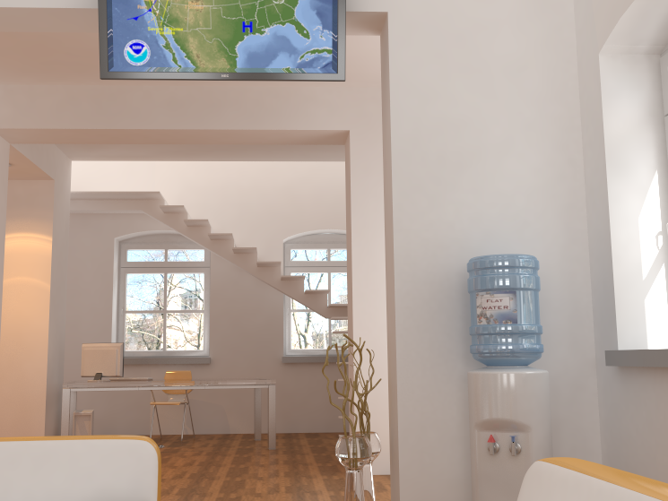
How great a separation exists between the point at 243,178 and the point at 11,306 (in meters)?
3.64

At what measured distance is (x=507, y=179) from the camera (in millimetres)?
4598

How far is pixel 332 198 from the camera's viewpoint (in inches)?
435

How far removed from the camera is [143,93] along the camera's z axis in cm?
701

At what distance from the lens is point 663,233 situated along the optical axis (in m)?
4.30

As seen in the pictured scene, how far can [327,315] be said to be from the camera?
10146 millimetres

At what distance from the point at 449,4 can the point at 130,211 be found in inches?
256

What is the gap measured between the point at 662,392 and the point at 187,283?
989cm

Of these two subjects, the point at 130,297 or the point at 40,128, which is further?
the point at 130,297

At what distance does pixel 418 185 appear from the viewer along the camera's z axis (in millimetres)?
4554

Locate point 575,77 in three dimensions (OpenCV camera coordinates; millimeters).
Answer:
(1422, -1021, 4712)

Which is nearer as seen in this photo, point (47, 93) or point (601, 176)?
point (601, 176)

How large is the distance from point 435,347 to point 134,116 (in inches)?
152

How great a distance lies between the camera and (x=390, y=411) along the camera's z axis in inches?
183

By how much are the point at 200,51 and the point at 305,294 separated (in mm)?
5949

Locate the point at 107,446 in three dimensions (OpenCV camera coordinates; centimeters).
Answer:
(-91, 79, 318)

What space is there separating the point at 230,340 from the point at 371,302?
13.8ft

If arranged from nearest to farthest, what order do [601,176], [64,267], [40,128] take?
1. [601,176]
2. [40,128]
3. [64,267]

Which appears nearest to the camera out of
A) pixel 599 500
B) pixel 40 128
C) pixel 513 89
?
pixel 599 500

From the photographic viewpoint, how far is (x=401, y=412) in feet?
14.3

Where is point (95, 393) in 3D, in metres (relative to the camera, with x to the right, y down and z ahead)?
(-3.15, 1.88, 10.45)

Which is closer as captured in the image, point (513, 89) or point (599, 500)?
point (599, 500)

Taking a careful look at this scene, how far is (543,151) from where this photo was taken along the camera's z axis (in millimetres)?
4633
